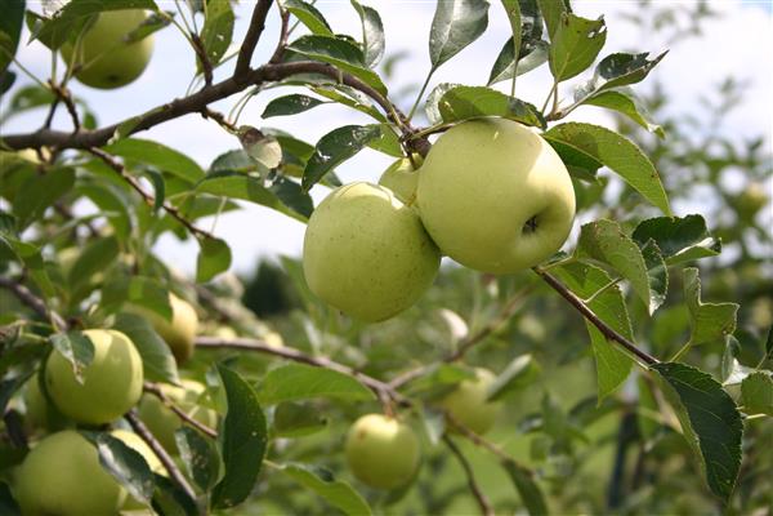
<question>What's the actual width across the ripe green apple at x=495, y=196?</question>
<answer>The estimated width of the ripe green apple at x=495, y=196 is 0.073 metres.</answer>
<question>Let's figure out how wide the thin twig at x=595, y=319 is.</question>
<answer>To fit around the thin twig at x=595, y=319, the fingers should spread 0.004 metres.</answer>
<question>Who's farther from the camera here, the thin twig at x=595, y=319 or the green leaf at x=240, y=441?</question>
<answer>Checking the thin twig at x=595, y=319 against the green leaf at x=240, y=441, the farther from the camera turns out to be the green leaf.</answer>
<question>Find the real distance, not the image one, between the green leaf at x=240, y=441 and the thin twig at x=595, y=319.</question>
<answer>The direct distance between the green leaf at x=240, y=441 and the thin twig at x=595, y=319 works out to 0.221 metres.</answer>
